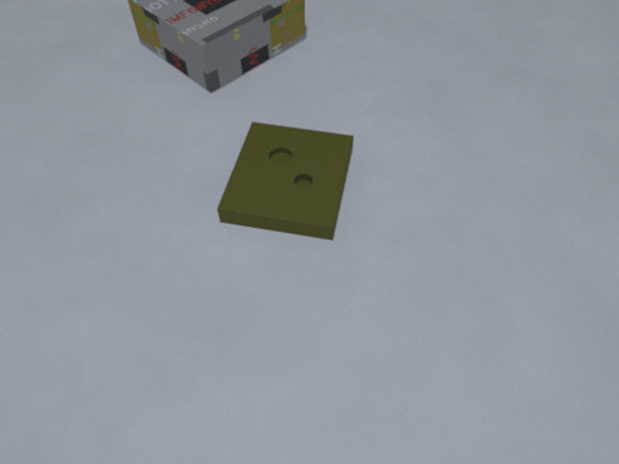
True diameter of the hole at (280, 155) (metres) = 0.012
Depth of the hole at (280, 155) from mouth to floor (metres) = 0.004
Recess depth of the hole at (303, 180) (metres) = 0.005
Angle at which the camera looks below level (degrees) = 53
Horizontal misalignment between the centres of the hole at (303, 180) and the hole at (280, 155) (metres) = 0.021
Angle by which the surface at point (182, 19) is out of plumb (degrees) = 90
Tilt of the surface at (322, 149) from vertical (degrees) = 90
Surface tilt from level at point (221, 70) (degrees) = 90
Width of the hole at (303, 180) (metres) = 0.009
